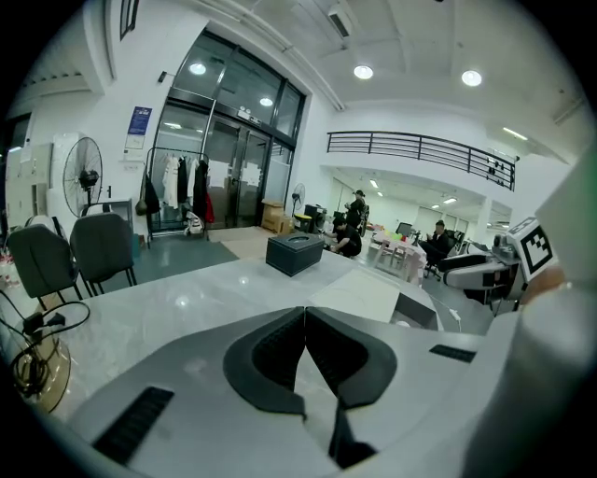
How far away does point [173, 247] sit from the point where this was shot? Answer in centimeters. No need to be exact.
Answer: 174 centimeters
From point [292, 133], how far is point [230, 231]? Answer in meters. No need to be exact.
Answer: 3.41 meters
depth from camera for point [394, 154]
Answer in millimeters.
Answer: 3349 millimeters
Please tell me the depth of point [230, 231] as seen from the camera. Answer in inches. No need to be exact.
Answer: 117 inches
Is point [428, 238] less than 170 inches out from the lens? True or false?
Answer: True
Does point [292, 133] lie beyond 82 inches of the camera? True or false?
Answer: True
